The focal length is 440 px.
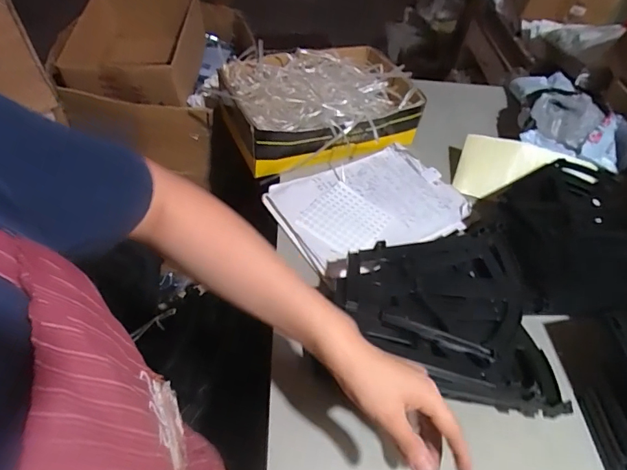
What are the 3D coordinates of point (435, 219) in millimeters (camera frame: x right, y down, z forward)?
(210, -26, 760)

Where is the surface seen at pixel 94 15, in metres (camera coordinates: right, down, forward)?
(-0.567, -0.570, 1.144)

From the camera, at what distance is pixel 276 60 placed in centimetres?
89.7

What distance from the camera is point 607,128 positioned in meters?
0.824

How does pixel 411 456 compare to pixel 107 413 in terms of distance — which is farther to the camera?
pixel 411 456

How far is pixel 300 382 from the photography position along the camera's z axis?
56.4 centimetres

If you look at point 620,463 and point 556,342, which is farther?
point 556,342

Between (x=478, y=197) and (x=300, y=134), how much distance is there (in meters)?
0.354

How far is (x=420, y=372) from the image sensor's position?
416mm

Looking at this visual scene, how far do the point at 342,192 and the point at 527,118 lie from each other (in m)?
0.410

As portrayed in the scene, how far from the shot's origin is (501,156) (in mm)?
836

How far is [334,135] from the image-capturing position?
0.767m

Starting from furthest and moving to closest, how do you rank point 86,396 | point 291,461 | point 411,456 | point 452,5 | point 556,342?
point 452,5
point 556,342
point 291,461
point 411,456
point 86,396

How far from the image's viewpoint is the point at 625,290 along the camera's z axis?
655 millimetres

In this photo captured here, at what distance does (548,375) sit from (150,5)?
1.159 m

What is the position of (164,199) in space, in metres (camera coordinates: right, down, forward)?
(-0.138, -0.033, 0.409)

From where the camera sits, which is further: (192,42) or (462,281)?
(192,42)

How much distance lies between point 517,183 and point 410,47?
1.841 meters

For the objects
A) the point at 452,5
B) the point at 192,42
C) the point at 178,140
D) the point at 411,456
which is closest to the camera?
the point at 411,456

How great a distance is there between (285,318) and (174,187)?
16.2 centimetres

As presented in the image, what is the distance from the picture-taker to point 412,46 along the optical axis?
2402 millimetres

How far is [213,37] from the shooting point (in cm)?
122.4

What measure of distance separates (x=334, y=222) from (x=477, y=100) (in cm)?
58.6
